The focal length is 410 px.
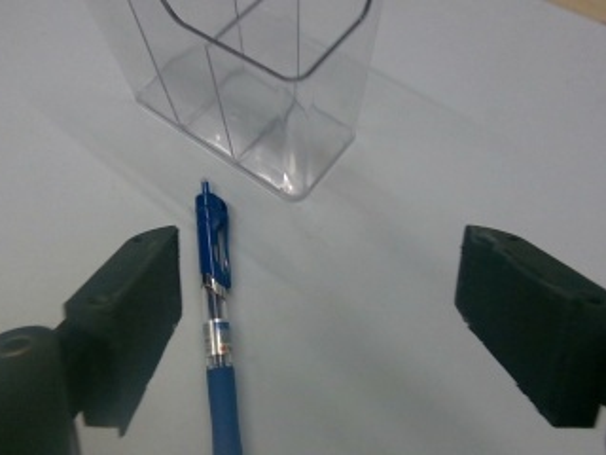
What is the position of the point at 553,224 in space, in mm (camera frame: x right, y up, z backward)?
(125, 1, -211)

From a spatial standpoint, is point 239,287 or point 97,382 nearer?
point 97,382

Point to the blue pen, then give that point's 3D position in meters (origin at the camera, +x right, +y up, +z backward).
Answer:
(216, 313), at (-0.039, -0.039, -0.184)

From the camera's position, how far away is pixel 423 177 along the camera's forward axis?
22.3 centimetres

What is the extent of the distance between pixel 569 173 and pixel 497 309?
176 mm

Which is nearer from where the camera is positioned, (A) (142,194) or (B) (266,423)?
(B) (266,423)

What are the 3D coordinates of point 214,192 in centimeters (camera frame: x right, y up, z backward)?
(-4.8, 1.9, -21.9)

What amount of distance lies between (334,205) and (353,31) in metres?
0.089

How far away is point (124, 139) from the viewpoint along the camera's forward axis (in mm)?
234

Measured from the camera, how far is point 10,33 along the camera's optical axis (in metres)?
0.272

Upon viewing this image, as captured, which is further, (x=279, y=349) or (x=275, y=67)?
(x=275, y=67)

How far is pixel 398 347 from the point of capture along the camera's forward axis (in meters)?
0.185

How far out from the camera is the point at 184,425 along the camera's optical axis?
0.558ft

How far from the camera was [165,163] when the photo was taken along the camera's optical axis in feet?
0.743

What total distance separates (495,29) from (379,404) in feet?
0.793

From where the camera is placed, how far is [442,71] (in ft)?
0.838

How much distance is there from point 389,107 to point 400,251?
0.091 m

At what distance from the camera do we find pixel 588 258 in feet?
0.666

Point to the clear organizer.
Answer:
(260, 86)
